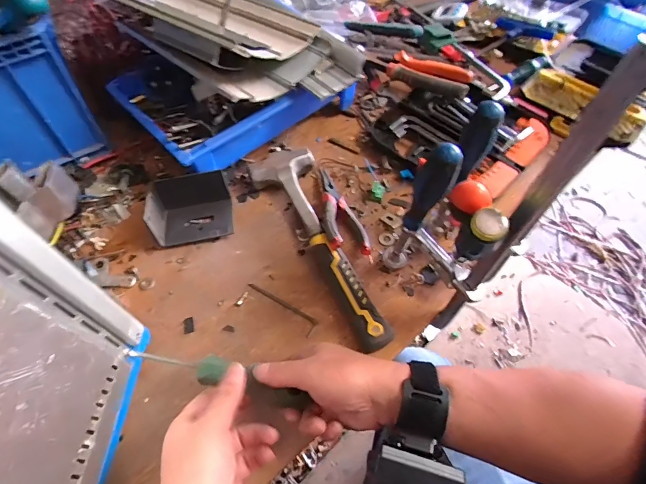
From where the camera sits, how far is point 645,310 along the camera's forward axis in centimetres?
109.7

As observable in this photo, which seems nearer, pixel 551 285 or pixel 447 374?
pixel 447 374

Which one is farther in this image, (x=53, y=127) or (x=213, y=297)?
(x=53, y=127)

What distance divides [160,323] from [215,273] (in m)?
0.084

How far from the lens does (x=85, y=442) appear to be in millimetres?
325

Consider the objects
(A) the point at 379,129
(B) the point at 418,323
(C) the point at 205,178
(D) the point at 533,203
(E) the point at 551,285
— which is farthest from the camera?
(E) the point at 551,285

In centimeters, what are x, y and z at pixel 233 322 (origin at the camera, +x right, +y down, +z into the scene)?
(-10.3, 9.2, 43.9)

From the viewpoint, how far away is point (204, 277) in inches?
18.54

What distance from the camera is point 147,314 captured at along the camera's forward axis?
443mm

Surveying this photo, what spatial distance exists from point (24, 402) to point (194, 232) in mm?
269

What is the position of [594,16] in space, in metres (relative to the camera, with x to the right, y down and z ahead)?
(1.020, -0.849, 1.445)

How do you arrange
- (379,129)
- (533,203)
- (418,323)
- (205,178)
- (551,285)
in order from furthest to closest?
(551,285), (379,129), (205,178), (418,323), (533,203)

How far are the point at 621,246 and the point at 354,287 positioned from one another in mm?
1189

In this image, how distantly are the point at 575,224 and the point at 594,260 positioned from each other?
0.477 ft

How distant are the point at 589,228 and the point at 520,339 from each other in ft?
1.581

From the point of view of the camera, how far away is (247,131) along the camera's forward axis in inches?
20.86

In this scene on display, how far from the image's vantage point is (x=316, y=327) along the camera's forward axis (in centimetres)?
43.0

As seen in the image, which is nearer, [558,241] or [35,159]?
[35,159]

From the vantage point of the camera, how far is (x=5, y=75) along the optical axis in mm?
443

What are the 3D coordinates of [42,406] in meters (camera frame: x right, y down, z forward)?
(-0.206, 0.121, 0.282)

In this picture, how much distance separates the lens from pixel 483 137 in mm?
370

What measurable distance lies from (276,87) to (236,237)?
20.0cm

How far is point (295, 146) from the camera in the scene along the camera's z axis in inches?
23.16
